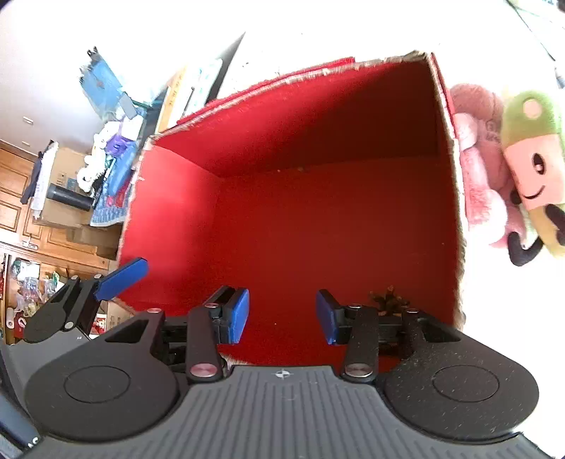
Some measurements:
Checking: how far is point (122, 329) from my camera right now?
A: 23.6 cm
B: 6.7 cm
C: 10.2 cm
D: 15.5 cm
B
Which lies at the greater depth: point (122, 154) or point (433, 268)?
A: point (122, 154)
B: point (433, 268)
A
If I'm looking through this camera, how far away is point (135, 274)?
A: 15.8 cm
B: 23.8 cm
B
Estimate the true distance between point (122, 329) and point (122, 154).
A: 128.0 cm
B: 181.0 cm
C: 90.5 cm
D: 64.0 cm
C
I want to know how far point (433, 268) is from point (385, 255).
A: 1.2 cm
B: 2.5 cm
C: 10.4 cm
D: 5.1 cm
D
How far would I have to move to get from point (135, 274) to point (167, 78) in a straight line?
A: 19.0 cm
B: 38.3 cm
C: 77.2 cm
D: 155.8 cm
C
Estimate the distance from the camera to point (385, 255).
A: 5.7 cm
B: 12.0 cm
C: 24.9 cm
D: 2.7 cm
C
How far does the camera sit from point (94, 66)?
A: 28.6 cm
B: 60.1 cm
B
